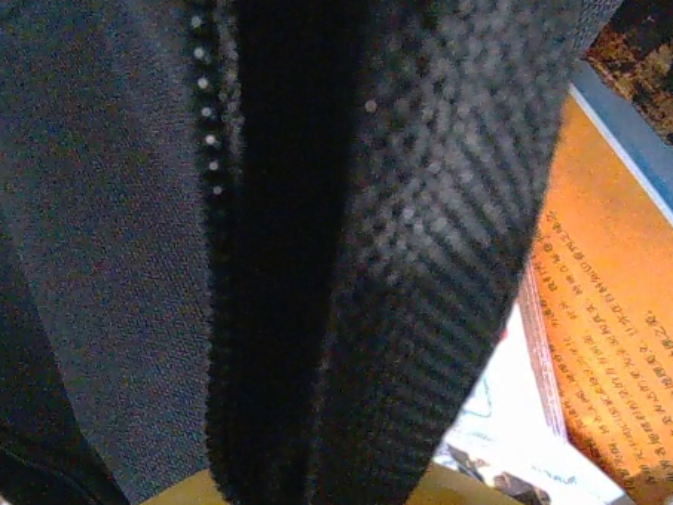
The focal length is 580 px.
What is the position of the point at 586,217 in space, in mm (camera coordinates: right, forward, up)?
(54, 127, 8)

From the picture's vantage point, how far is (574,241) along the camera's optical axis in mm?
132

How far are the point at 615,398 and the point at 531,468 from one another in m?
0.033

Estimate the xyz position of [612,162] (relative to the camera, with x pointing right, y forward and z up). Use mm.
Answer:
(56, 119, 18)

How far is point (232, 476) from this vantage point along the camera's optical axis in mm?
61

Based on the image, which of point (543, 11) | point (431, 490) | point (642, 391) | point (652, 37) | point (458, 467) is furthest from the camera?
point (458, 467)

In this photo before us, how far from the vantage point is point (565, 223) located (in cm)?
13.2

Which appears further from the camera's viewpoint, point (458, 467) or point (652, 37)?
point (458, 467)

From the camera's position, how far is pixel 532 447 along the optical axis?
0.506 ft

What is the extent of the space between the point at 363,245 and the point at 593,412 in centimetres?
11.7

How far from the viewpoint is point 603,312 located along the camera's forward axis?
13.2 centimetres

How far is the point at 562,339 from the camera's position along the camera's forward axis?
0.142 m

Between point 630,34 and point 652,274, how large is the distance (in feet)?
0.156

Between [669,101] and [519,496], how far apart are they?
11.7cm

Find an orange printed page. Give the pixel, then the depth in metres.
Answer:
(636,366), 0.130 metres

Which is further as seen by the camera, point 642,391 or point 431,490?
point 642,391

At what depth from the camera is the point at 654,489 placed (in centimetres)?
13.4

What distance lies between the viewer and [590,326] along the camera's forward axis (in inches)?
5.34
